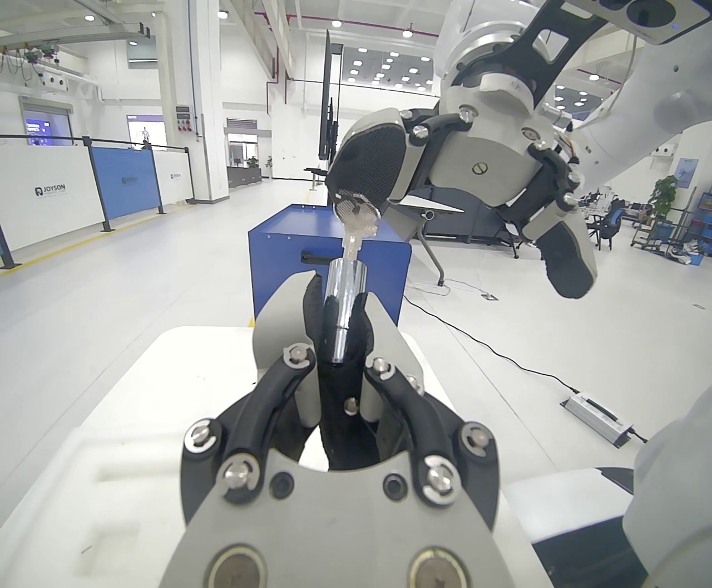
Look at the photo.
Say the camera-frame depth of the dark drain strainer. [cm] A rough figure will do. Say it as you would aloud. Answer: not in frame
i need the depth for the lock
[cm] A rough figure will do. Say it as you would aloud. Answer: eleven centimetres
